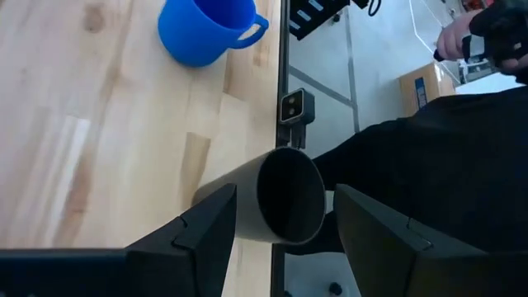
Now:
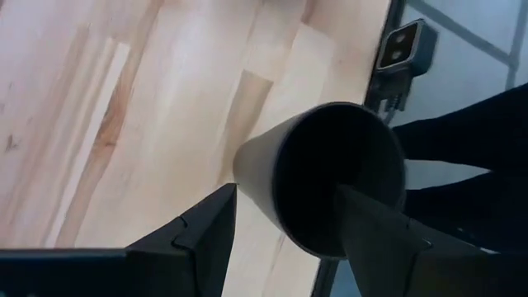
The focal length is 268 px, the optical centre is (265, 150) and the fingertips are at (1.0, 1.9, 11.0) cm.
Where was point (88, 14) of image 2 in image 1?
[47, 97]
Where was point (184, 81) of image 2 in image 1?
[140, 146]
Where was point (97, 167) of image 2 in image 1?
[68, 235]
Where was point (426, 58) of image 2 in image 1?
[311, 113]
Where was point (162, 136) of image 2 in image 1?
[128, 196]
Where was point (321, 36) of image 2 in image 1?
[238, 102]
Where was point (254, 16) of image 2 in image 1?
[189, 90]
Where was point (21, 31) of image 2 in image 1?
out of view
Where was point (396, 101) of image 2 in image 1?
[298, 143]
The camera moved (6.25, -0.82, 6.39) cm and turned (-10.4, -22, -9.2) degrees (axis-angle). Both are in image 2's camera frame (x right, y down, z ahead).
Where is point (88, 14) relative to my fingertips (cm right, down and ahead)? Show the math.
In image 1: (47, 97)
Lens distortion: small
Corrected for the turn = (47, 97) rotated by (10.4, 22, 9.2) degrees = (188, 37)
Parallax in x = 188 - 88 = 100 px
Pixels from centre = 188 - 265 = -77 px
Depth = (focal length × move right - pixels from centre × move ahead) / parallax = (268 × 6.25 - (-77) × 6.39) / 100 = (1675 - (-492.03)) / 100 = 2167.03 / 100 = 21.7 cm
Right of the camera ≈ -14.5 cm
Down from the camera ≈ -11.2 cm
From the fingertips = (right, down, depth) - fingertips = (-14.5, -11.2, 21.7) - (1.0, 1.9, 11.0) = (-15.5, -13.1, 10.7) cm
Between the fingers? no
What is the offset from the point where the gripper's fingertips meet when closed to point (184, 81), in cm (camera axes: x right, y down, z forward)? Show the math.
In image 1: (140, 146)
Lens distortion: small
Corrected for the turn = (140, 146) rotated by (10.4, 22, 9.2) degrees = (255, 88)
Parallax in x = 255 - 184 = 71 px
Pixels from centre = 255 - 265 = -10 px
Depth = (focal length × move right - pixels from centre × move ahead) / parallax = (268 × 6.25 - (-10) × 6.39) / 71 = (1675 - (-63.9)) / 71 = 1738.9 / 71 = 24.5 cm
Right of the camera = (x - centre x) × depth / focal length = (184 - 265) × 24.5 / 268 = -7.4 cm
Down from the camera = (y - centre y) × depth / focal length = (81 - 150) × 24.5 / 268 = -6.3 cm
From the fingertips = (right, down, depth) - fingertips = (-7.4, -6.3, 24.5) - (1.0, 1.9, 11.0) = (-8.4, -8.2, 13.5) cm
Between the fingers? no
